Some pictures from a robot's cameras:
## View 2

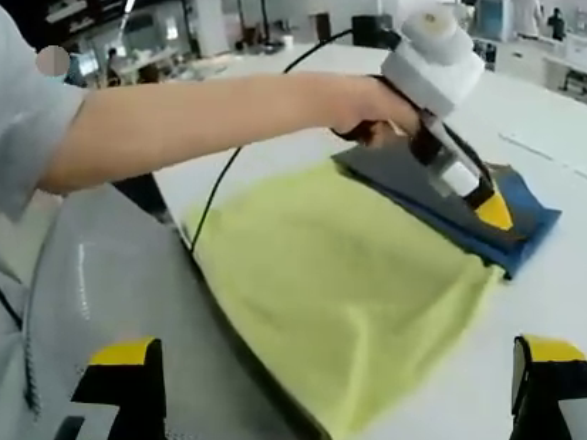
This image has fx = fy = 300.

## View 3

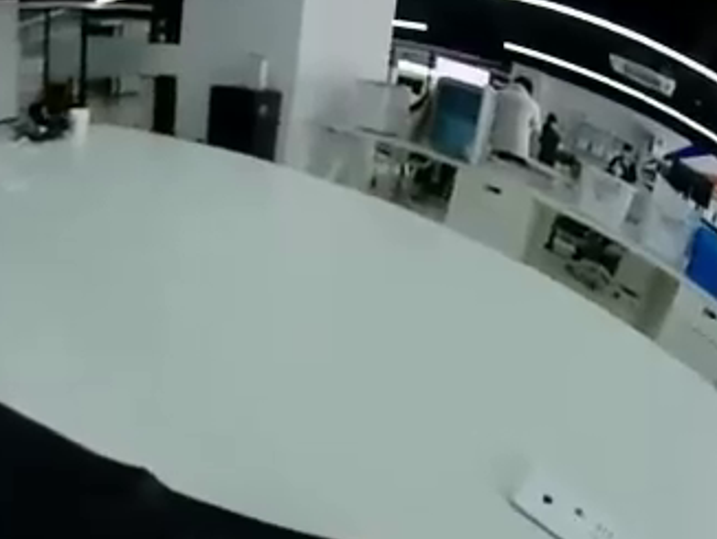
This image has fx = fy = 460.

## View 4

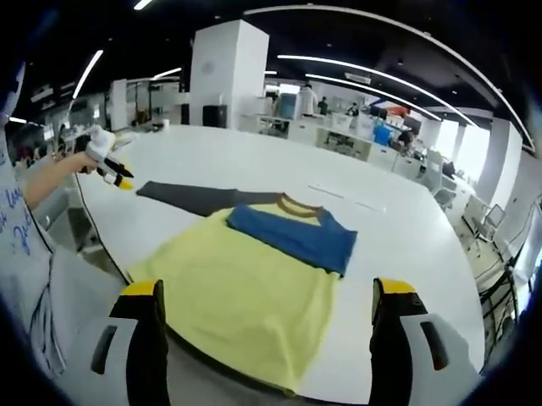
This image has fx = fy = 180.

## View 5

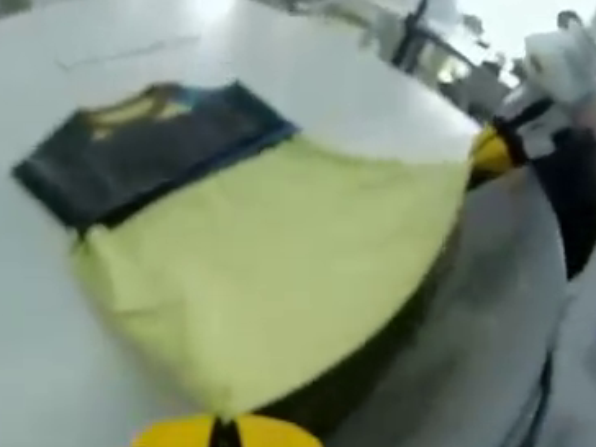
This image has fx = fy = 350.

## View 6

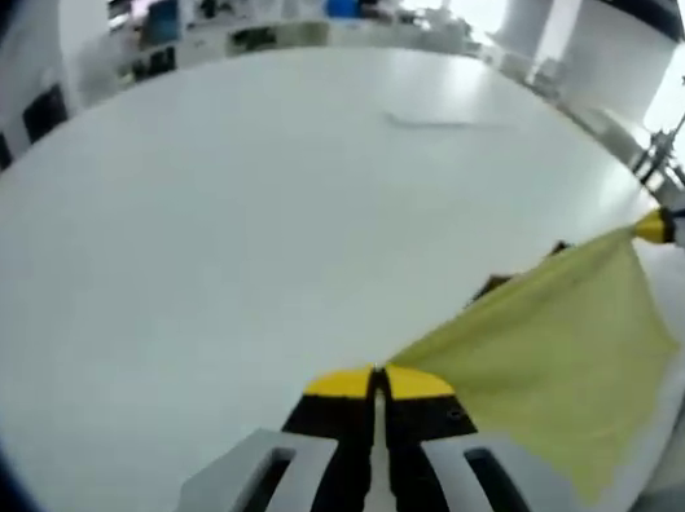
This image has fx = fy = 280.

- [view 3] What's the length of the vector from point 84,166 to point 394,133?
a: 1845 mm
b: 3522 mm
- a
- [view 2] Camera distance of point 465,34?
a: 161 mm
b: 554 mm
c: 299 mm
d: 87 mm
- a
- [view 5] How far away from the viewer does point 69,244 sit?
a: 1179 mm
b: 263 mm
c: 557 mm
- b
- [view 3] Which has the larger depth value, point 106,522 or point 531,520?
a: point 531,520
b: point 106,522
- a
